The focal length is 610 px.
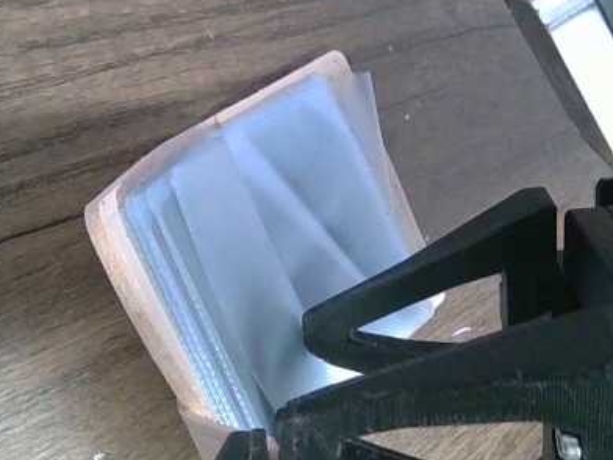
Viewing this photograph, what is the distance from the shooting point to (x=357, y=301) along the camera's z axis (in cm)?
17.9

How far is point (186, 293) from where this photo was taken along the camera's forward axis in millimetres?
133

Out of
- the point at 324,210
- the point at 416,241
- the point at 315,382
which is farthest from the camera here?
the point at 416,241

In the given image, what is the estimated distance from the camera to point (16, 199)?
0.154m

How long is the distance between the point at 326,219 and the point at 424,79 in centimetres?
8.7

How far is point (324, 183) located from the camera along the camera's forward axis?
0.209 metres

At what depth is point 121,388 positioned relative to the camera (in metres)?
0.168

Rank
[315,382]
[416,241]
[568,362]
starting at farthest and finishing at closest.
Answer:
[416,241]
[315,382]
[568,362]

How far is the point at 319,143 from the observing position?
210 millimetres

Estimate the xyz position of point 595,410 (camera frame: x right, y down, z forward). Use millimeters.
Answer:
(49, 31, 106)

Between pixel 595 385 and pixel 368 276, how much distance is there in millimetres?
117

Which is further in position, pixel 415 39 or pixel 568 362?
pixel 415 39

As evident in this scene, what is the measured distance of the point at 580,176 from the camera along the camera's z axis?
1.078 feet

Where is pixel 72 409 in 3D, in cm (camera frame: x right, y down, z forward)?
(-6.2, 4.8, 15.9)

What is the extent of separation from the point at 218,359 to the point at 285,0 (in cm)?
13.3

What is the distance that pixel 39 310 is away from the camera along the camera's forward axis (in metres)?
0.156

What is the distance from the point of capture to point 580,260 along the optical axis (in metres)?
0.149

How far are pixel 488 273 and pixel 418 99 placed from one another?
0.344ft

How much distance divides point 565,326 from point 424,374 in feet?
0.093

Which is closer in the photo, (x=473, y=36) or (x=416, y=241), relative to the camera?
(x=416, y=241)

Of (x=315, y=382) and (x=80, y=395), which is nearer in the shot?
(x=80, y=395)

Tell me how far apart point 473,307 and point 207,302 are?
0.517 feet

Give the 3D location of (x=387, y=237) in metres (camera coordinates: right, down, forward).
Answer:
(0.029, 0.003, 0.226)
